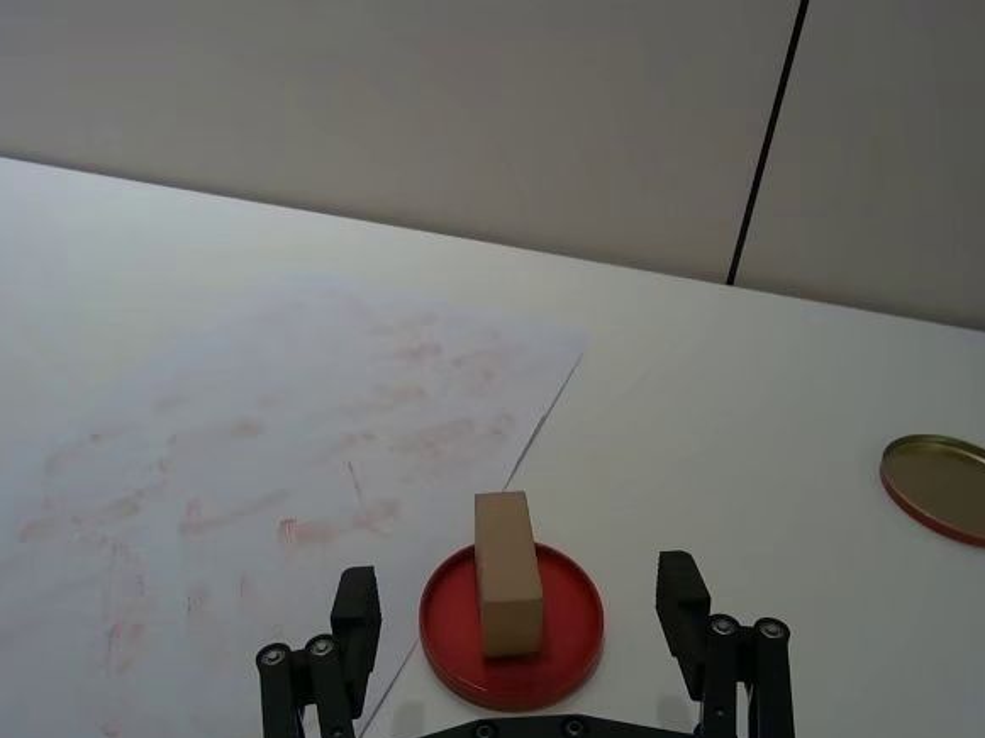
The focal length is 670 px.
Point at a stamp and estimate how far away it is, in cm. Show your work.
Pixel: (507, 569)
Edges: (502, 493), (514, 655)
Apparent size = √((514 - 502)² + (655 - 493)²) = 162 px
Physical size ≈ 5.3 cm
Distance from the camera = focal length × physical size / apparent size = 670 × 5.3 / 162 = 21.9 cm
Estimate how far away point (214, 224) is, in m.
0.48
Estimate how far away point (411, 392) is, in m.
0.34
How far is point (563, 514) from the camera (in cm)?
28.0
